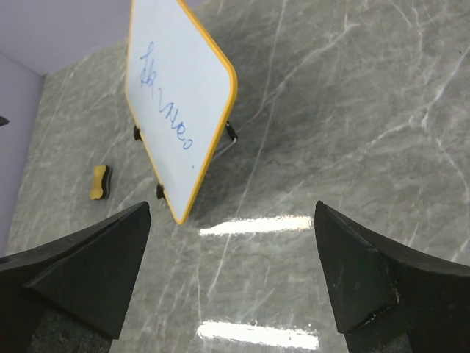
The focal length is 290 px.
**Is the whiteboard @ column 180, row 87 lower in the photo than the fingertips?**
Nope.

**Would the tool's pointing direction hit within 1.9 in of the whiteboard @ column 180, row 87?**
nope

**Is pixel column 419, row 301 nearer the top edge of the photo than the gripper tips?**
Nope.

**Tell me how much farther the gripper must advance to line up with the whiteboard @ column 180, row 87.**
Around 25.0 cm to go.

